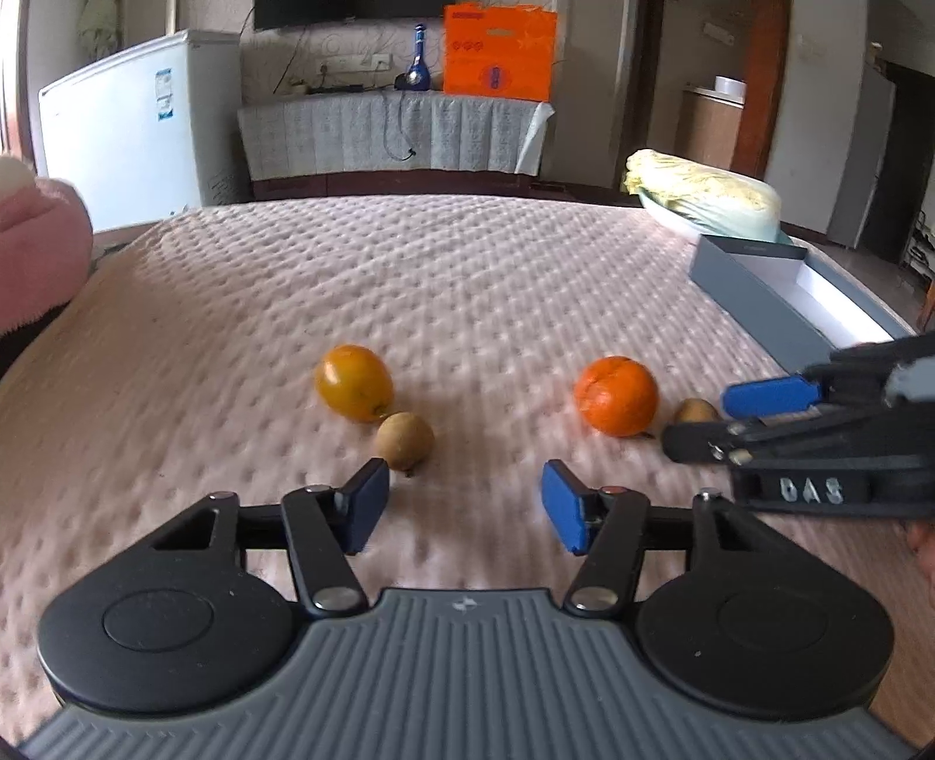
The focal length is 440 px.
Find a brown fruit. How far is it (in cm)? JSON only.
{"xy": [404, 442], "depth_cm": 16.9}
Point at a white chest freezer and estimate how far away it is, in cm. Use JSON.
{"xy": [141, 127], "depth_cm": 109.5}
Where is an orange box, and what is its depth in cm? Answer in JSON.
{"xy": [498, 51], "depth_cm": 129.9}
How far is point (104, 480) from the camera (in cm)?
14.7
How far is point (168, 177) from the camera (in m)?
1.252
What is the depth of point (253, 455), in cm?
17.5
